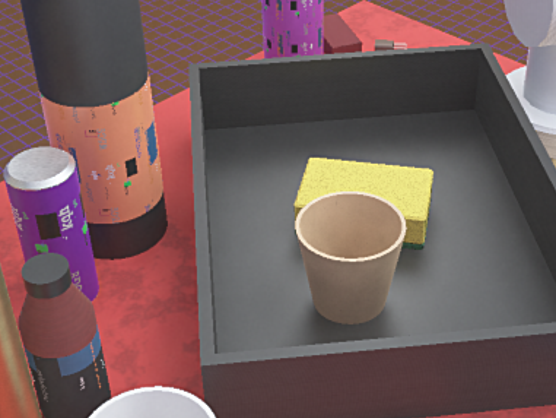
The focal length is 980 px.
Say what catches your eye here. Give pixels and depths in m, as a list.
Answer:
- bottle (62,347): 0.644 m
- can (292,8): 1.015 m

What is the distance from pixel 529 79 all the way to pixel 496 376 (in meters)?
0.38

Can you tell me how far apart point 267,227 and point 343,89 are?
0.629ft

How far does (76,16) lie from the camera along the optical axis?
710mm

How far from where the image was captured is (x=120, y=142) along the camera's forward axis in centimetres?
78.4

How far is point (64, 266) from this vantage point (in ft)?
2.08

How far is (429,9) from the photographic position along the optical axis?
9.112 feet

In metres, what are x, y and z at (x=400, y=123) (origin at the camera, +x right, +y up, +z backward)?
(0.125, 0.087, -0.999)

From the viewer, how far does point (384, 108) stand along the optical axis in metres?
1.00

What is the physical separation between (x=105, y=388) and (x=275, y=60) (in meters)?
0.40

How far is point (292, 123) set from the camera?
1005mm

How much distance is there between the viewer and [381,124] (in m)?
1.00

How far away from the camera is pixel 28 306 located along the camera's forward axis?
640 millimetres

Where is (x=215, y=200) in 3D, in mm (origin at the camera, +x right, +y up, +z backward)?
(-58, 7, -907)

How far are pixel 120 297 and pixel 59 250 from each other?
81 mm
